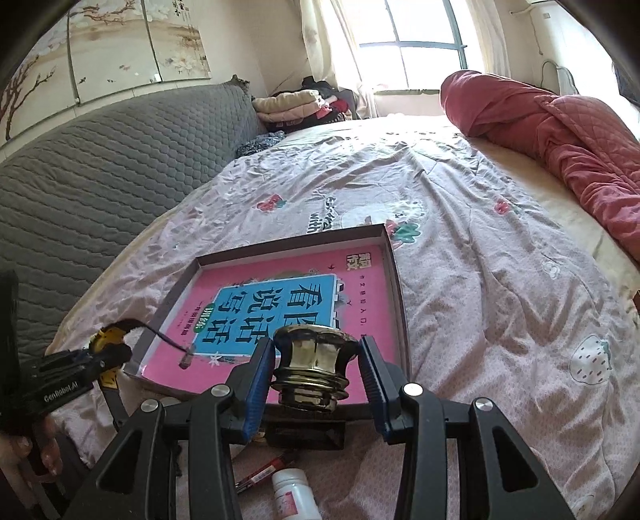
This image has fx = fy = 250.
[request] What distance separates point [369, 443] from the camera? Report lengths in cm. No need to be exact. Say it as you would aloud.
[reply] Fifteen centimetres
[request] Guess how far point [221, 408] is from the lens. Report lengths in cm. No need to be exact. Say it as you would aloud.
[reply] Seven centimetres
[request] Please tell me the depth of point [172, 296] as seen from the camera. Report lengths in cm. No need to be exact. Say it as you would aloud.
[reply] Thirty-one centimetres
[request] I'd like to know the distance between point [278, 179] and point [145, 258]. Report lengths in cm. No need to be exact. Say it as you would aloud.
[reply] Forty-one centimetres
[request] Who's closer to the camera, point [157, 404] or point [145, 258]?
[reply] Point [157, 404]
[request] I'd like the distance from the camera to point [426, 382]. Report lengths in cm. No need to be exact. Say it as you would aloud.
[reply] Seventeen centimetres
[request] What is the distance between the camera and point [278, 179]? Report lengths in cm. No need to be exact. Say it as you would aloud.
[reply] Sixty-four centimetres
